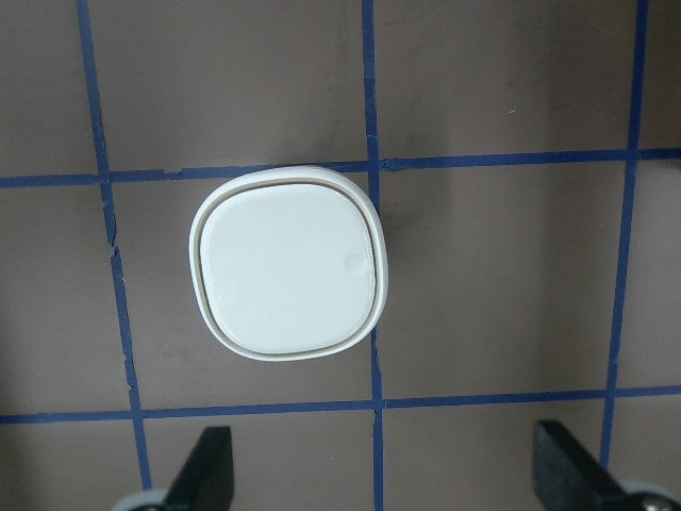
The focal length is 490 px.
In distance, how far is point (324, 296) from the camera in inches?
13.20

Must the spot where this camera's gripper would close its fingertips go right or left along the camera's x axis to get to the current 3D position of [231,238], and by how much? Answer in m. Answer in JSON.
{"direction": "left", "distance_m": 0.087}

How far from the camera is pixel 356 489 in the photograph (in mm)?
520

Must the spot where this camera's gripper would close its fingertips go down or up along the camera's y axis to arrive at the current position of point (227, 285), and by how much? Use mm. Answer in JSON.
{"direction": "up", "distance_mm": 38}

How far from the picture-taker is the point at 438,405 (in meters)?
0.499

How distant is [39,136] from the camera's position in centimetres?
43.0

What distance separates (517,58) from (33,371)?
21.35 inches

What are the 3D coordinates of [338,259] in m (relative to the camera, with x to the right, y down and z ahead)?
(-0.005, 0.005, 0.330)

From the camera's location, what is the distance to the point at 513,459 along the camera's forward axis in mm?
515

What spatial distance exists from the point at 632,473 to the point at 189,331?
48.6cm

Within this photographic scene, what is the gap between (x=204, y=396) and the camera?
493mm

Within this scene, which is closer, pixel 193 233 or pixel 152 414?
pixel 193 233

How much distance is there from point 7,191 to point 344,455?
409 millimetres

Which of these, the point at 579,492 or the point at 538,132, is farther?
the point at 538,132

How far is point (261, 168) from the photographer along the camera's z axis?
44.3 centimetres

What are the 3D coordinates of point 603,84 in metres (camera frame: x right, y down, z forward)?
(0.226, -0.147, 0.431)

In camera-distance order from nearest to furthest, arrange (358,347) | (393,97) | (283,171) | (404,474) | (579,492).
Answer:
(579,492), (283,171), (393,97), (358,347), (404,474)

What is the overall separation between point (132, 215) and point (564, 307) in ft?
1.372

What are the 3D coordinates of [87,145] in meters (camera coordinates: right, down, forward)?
(-0.228, -0.094, 0.432)

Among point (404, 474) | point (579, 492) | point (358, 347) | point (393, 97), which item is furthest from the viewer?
point (404, 474)

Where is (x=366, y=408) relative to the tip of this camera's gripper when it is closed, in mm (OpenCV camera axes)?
(9, 98, 339)

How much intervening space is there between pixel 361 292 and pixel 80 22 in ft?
1.083

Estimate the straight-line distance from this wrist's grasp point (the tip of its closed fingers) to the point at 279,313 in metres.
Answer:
0.186

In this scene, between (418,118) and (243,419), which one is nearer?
(418,118)

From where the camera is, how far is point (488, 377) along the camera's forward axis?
0.494 metres

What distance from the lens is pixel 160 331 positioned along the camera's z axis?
18.76 inches

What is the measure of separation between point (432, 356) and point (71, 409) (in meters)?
0.366
